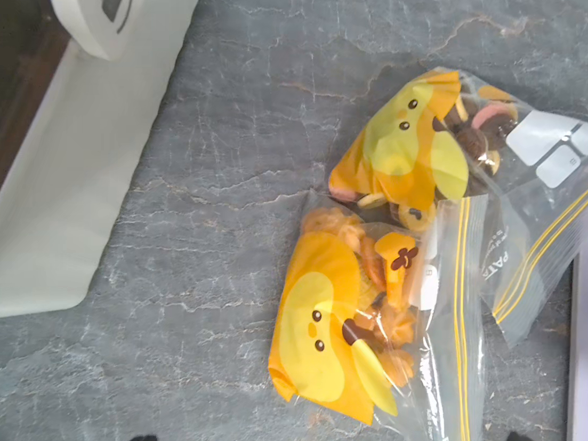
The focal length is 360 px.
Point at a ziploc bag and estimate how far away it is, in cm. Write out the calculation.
Pixel: (377, 335)
Edges: (273, 336), (481, 339)
Size in the image = sqrt((481 - 273)^2 + (339 - 336)^2) = 208 px
Real size: about 15.0 cm
Depth = focal length * real size / size in the image = 360 * 15.0 / 208 = 26.0 cm
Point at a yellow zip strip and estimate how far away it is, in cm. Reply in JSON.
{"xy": [520, 275], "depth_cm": 24.5}
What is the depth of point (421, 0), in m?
0.347
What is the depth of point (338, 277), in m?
0.250
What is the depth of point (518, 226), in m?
0.263
